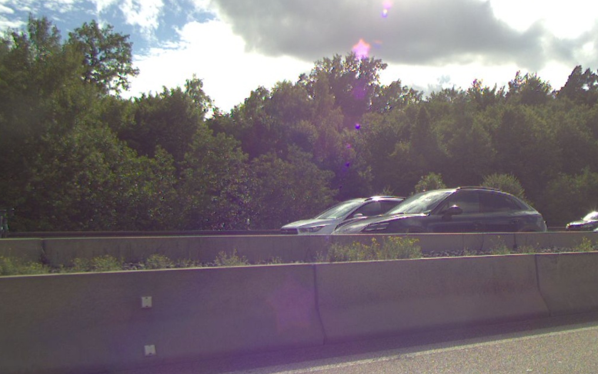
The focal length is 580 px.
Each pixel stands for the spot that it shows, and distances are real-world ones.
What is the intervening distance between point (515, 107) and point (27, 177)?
52802mm

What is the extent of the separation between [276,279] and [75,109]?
92.0 ft

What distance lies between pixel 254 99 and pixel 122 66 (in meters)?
19.1

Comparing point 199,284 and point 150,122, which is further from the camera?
point 150,122

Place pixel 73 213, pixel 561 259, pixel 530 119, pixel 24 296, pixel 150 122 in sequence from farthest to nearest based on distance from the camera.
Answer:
pixel 530 119 → pixel 150 122 → pixel 73 213 → pixel 561 259 → pixel 24 296

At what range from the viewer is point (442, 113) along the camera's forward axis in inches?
2705

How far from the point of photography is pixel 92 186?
33.2 m

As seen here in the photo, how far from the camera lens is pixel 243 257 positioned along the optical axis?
259 inches

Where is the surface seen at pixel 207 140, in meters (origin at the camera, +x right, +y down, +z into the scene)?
(-5.58, -2.72, 36.06)

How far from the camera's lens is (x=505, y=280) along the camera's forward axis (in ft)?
24.8

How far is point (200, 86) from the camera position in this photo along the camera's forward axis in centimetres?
5414

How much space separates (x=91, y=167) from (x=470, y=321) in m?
28.1

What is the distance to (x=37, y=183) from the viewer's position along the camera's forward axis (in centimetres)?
3057

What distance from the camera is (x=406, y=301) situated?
264 inches

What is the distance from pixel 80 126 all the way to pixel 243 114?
2992cm

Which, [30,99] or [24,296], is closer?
[24,296]

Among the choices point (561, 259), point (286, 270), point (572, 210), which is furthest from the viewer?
point (572, 210)

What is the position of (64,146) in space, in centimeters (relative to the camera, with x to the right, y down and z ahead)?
(-1377, -228, 3514)

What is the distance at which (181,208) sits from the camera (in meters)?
34.9

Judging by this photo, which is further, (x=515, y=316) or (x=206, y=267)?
(x=515, y=316)

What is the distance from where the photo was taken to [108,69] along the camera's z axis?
5958 centimetres

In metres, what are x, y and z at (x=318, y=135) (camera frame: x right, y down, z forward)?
(1.83, -4.49, 53.04)

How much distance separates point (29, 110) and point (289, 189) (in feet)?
51.1
